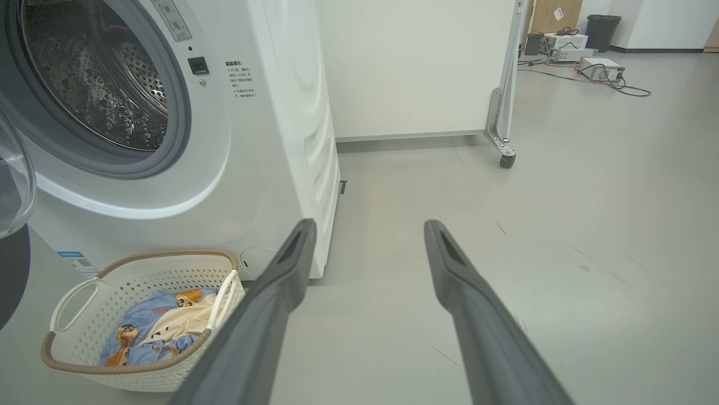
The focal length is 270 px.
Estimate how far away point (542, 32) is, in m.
2.170
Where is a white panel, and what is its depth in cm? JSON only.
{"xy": [410, 68], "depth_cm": 86.1}
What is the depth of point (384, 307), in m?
0.528
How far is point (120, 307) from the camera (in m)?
0.489
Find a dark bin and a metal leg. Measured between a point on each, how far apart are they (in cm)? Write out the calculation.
Dark bin: at (604, 26), depth ~ 207.2 cm
Metal leg: at (494, 116), depth ~ 95.0 cm
Difference across the image ~ 184.4 cm
Depth difference = 207.2 - 95.0 = 112.2 cm
Distance = sqrt(difference across the image**2 + depth difference**2) = sqrt(184.4**2 + 112.2**2) = 215.9 cm
